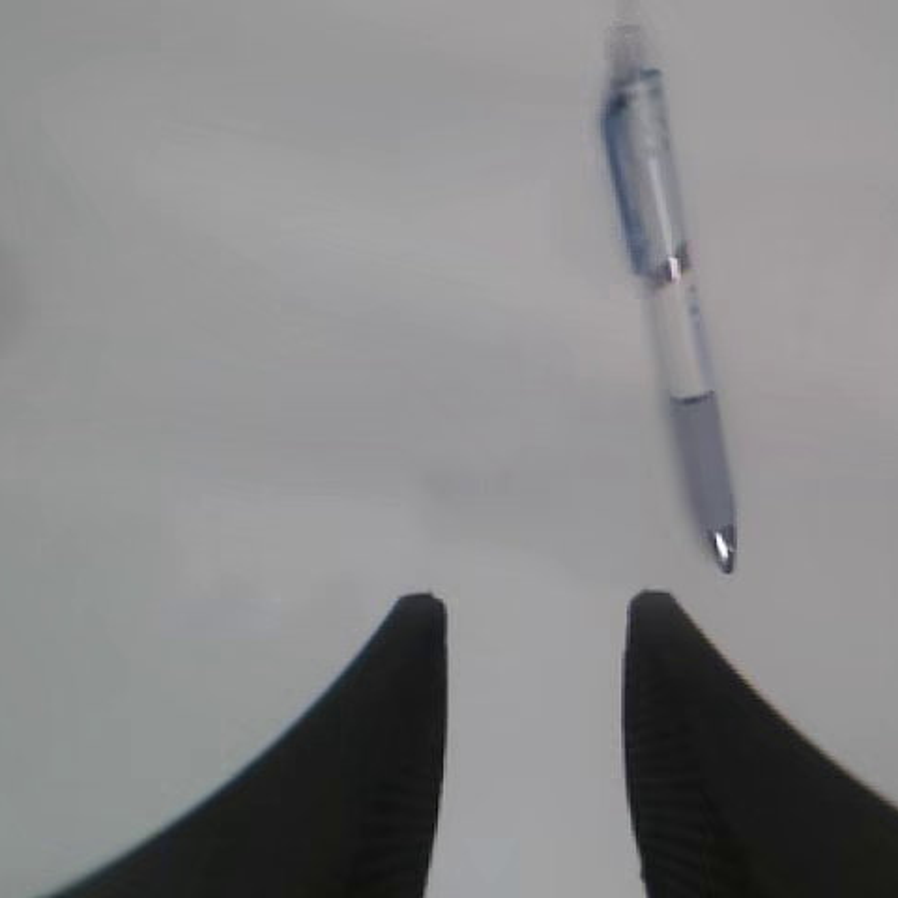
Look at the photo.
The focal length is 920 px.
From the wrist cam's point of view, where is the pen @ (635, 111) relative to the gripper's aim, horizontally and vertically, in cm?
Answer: right by 2.5 centimetres; up by 6.2 centimetres
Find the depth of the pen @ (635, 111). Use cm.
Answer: 22.7 centimetres
